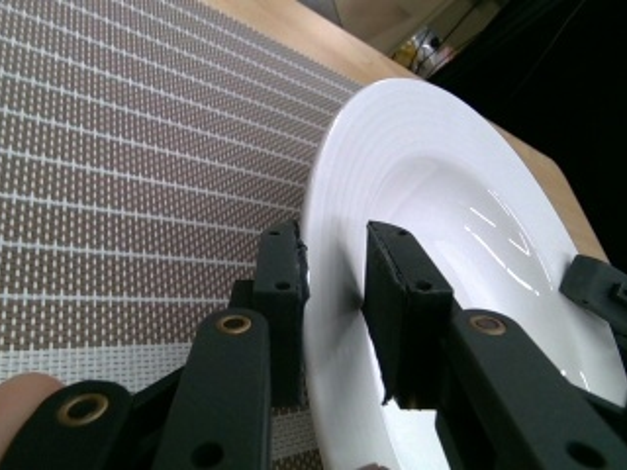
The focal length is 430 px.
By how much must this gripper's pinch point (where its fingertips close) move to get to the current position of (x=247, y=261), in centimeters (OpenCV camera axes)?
(-2.7, 0.1, 2.7)

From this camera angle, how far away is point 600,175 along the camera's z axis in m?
1.061

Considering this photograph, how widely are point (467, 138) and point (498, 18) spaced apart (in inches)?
51.37

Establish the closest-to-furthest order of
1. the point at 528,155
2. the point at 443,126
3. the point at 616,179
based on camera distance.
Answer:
the point at 443,126, the point at 528,155, the point at 616,179

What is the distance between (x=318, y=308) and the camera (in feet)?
0.292

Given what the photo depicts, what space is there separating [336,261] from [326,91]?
0.153m

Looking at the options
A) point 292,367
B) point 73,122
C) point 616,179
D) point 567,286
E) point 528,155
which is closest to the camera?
point 292,367

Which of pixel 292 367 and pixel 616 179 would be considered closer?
pixel 292 367

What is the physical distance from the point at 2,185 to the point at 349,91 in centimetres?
19.1

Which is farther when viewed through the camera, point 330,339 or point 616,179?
point 616,179

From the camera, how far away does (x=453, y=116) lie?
0.193m

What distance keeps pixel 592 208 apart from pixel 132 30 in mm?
1177

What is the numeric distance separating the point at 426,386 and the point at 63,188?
10.0 cm

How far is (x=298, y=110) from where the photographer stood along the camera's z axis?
0.202 meters

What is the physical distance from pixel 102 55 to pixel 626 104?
1242 millimetres

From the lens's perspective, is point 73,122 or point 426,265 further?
point 73,122

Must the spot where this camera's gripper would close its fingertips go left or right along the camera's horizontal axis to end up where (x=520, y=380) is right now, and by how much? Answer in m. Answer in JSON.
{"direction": "right", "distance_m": 0.022}

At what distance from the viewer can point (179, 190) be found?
13.4 cm

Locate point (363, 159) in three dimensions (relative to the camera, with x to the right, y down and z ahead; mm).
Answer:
(16, -24, 135)

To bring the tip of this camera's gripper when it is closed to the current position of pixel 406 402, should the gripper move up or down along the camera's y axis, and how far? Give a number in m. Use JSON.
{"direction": "down", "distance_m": 0.023}

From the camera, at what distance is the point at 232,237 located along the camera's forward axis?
140 mm

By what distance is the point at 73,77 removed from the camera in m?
0.126

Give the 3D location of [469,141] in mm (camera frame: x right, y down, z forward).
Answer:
(73, -44, 202)

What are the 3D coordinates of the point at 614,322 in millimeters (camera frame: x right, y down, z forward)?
(143, 42, 207)

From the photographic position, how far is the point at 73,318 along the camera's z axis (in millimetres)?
97

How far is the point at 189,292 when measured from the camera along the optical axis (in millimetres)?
121

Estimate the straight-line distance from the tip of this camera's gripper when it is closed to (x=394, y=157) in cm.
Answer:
6.4
